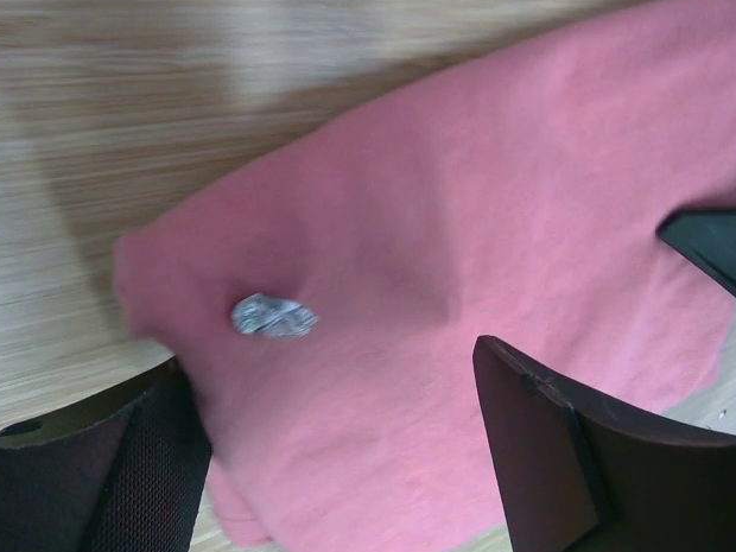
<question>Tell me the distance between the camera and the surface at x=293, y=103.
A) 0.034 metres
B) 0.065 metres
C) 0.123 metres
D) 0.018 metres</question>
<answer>C</answer>
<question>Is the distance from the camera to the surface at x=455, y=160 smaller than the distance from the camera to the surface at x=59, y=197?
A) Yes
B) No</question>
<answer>B</answer>
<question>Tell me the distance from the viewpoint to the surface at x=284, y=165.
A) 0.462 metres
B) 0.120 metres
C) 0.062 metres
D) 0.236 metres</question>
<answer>B</answer>
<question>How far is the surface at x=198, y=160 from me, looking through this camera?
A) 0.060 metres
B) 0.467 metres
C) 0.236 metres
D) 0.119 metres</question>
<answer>D</answer>
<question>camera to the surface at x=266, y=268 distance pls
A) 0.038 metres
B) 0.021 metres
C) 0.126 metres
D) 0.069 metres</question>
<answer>C</answer>
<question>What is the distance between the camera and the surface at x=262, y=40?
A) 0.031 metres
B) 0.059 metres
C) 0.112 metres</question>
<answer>C</answer>
